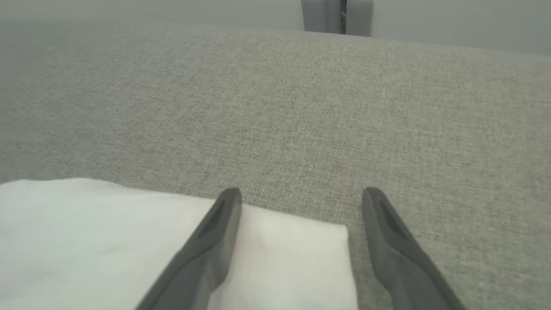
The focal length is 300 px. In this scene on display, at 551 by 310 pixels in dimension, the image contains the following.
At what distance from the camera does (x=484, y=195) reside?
0.106 meters

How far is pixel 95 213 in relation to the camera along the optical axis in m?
0.115

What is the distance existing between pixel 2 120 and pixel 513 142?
0.864 feet

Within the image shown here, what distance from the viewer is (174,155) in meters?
0.138

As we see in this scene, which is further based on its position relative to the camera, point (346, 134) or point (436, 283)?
point (346, 134)

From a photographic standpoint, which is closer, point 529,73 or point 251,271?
point 251,271

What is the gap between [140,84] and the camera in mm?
180

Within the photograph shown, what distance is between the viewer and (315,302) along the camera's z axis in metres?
0.086

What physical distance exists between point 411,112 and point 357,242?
0.072 m

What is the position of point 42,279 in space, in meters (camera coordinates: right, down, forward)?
(-0.080, 0.043, 0.104)

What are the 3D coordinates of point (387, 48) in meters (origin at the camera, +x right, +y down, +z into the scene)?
(0.067, -0.064, 0.178)

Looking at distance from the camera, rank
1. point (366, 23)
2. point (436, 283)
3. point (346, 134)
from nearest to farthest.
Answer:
point (436, 283) → point (346, 134) → point (366, 23)

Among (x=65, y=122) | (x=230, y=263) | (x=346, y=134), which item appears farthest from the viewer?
(x=65, y=122)

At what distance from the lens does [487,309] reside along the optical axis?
0.083 metres

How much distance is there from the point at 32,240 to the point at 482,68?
0.220 m

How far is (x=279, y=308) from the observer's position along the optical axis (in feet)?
0.284

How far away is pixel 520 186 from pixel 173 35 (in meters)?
0.229

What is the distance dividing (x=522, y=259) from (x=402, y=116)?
0.074 meters

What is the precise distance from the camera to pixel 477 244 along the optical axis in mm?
95

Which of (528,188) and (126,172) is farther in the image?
(126,172)

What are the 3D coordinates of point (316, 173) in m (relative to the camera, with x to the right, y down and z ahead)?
(0.016, 0.008, 0.122)

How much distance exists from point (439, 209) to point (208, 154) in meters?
0.097

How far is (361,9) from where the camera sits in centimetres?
46.0
